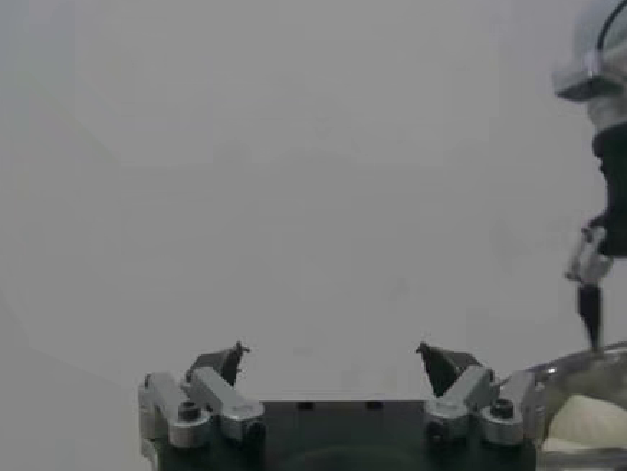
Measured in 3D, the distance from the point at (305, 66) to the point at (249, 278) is 349 millimetres.
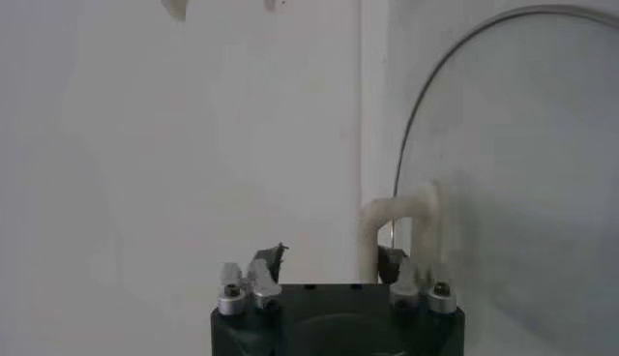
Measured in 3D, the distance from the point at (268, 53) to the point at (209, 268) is 372 millimetres.
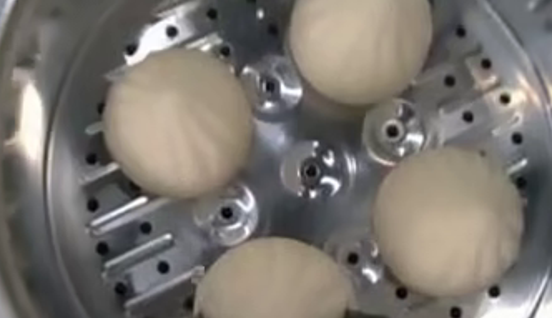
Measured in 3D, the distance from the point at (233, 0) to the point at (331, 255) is 146 millimetres.
